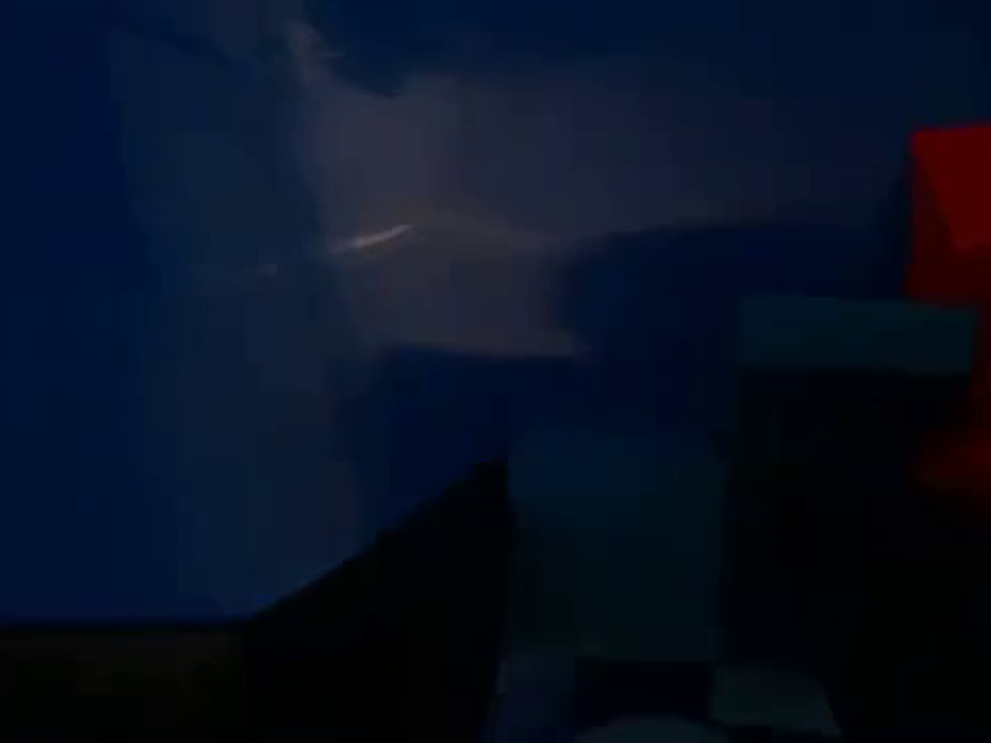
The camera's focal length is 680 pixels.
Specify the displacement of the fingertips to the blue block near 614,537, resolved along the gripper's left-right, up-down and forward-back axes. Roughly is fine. left by 1 centimeter, down by 0 centimeters and back by 1 centimeter
